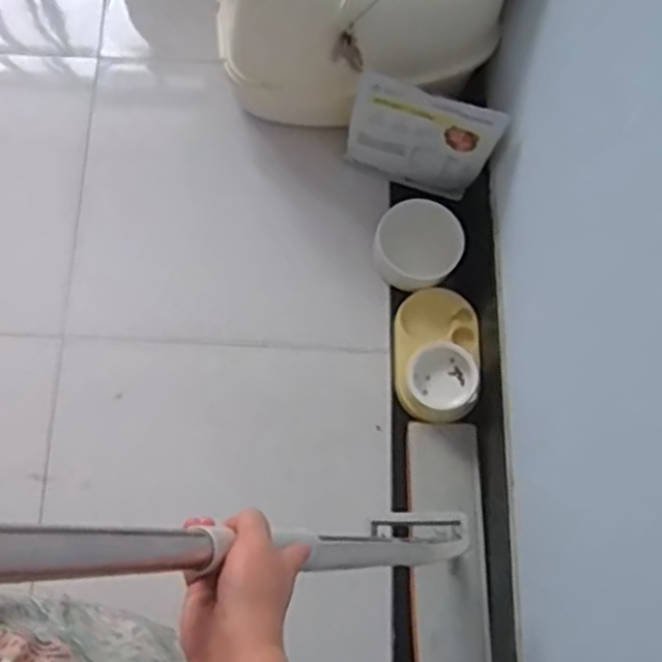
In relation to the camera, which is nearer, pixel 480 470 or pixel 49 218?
pixel 480 470

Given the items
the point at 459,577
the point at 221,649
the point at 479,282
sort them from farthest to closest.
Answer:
the point at 479,282 → the point at 459,577 → the point at 221,649

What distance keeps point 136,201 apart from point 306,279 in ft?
1.245

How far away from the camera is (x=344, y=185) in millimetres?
1475

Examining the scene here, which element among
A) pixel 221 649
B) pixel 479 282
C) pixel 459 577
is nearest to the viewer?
pixel 221 649

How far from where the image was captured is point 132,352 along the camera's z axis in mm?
1417

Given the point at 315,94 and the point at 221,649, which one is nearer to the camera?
the point at 221,649

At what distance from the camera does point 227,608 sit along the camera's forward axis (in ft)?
1.426

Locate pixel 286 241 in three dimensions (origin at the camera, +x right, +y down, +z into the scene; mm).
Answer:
(-90, -179, 1478)

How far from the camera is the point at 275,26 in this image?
1247 mm

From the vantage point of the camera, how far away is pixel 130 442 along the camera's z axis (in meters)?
1.365

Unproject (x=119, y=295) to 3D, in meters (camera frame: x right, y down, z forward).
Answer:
(-0.415, -0.069, 1.421)

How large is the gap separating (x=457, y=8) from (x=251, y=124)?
459 millimetres

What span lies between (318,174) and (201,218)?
0.252 metres

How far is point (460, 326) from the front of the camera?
1405 mm

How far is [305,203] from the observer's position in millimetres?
1481

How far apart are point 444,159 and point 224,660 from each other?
109.2 centimetres

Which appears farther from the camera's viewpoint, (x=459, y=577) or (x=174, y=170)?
(x=174, y=170)

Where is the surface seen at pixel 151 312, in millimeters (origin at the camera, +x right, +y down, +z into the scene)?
(-355, -37, 1437)

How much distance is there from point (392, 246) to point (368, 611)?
0.658m

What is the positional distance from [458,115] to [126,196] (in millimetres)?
663

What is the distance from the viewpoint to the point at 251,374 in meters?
1.433

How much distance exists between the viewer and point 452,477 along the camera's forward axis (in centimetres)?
133.2
